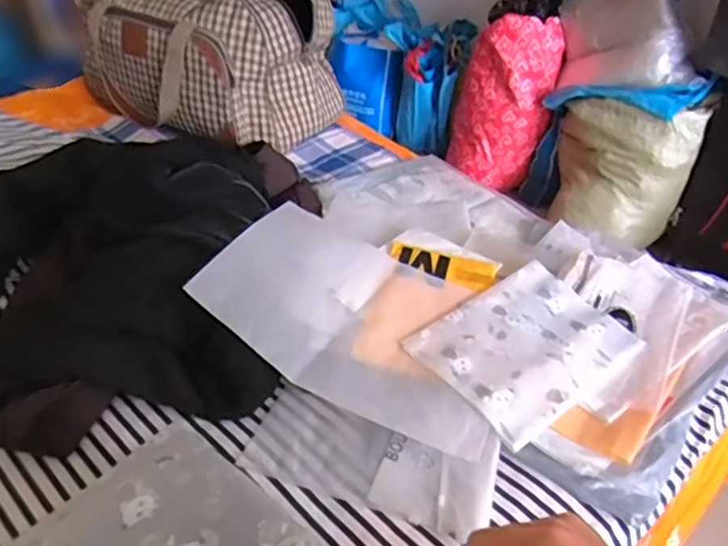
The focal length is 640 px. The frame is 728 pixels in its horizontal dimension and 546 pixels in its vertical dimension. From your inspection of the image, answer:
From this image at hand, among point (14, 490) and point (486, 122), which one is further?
point (486, 122)

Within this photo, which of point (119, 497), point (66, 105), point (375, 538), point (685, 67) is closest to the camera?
point (119, 497)

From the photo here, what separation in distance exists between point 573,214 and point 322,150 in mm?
769

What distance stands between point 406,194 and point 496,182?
86.1 centimetres

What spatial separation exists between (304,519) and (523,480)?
0.249 meters

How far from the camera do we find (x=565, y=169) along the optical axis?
1.741 m

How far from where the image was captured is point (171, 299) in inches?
30.98

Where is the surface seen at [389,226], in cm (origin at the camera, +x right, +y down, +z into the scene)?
(4.3, -7.7, 107.1)

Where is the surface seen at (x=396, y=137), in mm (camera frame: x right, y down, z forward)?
(113, -465, 2194)

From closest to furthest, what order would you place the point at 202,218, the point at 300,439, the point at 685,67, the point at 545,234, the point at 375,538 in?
the point at 375,538, the point at 300,439, the point at 202,218, the point at 545,234, the point at 685,67

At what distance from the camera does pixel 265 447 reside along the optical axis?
76.3cm

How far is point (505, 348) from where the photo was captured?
837 mm

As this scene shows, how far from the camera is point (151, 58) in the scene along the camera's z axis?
1224mm

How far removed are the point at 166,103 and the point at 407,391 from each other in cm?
79.0

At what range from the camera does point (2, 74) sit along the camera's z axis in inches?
80.70

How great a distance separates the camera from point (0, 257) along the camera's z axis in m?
0.995

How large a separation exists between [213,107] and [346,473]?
774 millimetres

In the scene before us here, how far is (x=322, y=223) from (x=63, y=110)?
2.549ft

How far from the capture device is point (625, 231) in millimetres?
1660

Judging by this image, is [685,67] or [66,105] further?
[685,67]

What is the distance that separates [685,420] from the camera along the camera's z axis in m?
0.790

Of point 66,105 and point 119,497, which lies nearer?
point 119,497

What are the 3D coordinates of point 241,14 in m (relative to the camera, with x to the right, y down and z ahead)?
(-0.221, -0.468, 1.162)
